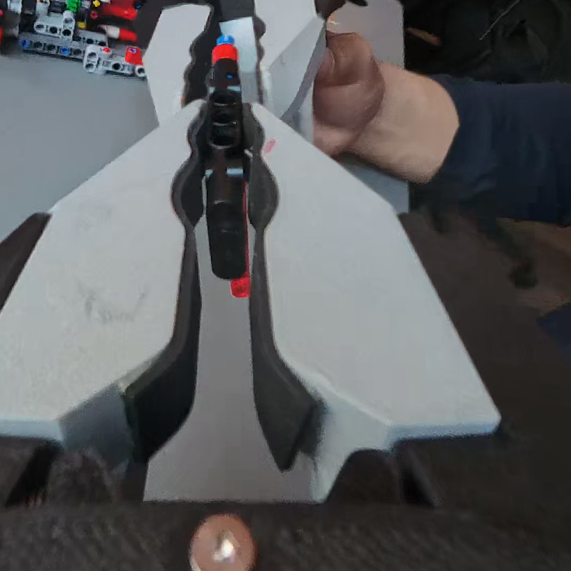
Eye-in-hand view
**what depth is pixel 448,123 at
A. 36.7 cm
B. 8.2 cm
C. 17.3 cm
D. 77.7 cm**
A. 36.7 cm

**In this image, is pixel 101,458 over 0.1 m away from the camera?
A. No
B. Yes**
A. No

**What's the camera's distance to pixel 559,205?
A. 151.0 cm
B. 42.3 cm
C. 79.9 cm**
B. 42.3 cm

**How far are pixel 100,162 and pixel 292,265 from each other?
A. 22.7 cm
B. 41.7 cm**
A. 22.7 cm

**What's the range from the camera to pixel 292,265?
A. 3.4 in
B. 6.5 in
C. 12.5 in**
A. 3.4 in

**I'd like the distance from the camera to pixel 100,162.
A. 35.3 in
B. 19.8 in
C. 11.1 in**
C. 11.1 in

